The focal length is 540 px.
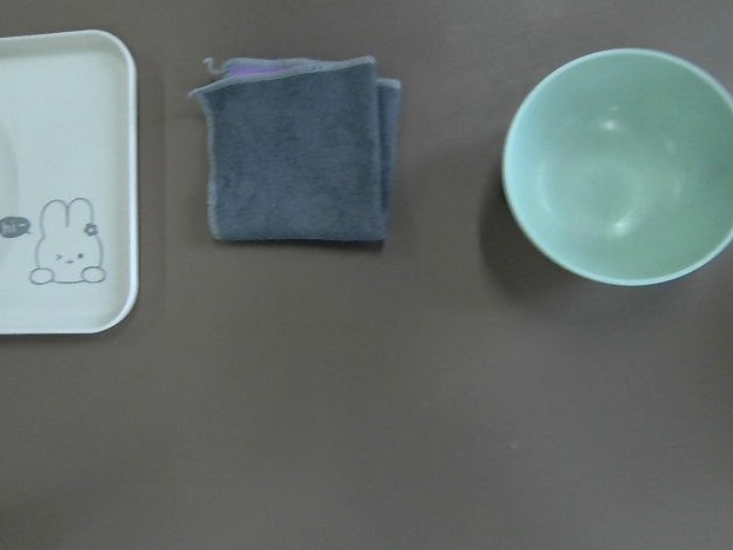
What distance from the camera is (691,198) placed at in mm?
334

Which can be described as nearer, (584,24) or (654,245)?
(654,245)

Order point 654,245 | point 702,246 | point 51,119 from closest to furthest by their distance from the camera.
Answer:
point 702,246
point 654,245
point 51,119

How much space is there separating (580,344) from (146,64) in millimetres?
368

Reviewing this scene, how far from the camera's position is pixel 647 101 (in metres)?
0.334

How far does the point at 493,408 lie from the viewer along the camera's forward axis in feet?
1.187

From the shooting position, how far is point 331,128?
37.6 centimetres

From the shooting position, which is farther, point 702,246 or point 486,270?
point 486,270

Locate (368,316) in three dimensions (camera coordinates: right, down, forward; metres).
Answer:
(0.002, 0.028, 0.375)

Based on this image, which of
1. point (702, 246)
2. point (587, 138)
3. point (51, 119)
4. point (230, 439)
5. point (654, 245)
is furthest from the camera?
point (51, 119)

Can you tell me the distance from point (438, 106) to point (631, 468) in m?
0.270

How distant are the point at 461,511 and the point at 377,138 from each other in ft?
0.840

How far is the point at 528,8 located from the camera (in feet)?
1.220

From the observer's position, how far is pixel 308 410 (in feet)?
1.238

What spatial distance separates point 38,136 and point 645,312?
0.453m

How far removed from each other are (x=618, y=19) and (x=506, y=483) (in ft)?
1.047

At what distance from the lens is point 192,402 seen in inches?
15.26

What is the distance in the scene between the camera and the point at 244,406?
383 millimetres

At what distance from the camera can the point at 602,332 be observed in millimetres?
356

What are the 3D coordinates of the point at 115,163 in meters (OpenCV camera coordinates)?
(-0.185, -0.083, 0.402)

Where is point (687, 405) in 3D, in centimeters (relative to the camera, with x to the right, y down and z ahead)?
(20.5, 8.4, 34.8)

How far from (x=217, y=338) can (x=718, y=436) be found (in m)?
0.337

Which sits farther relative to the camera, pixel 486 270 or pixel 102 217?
pixel 102 217
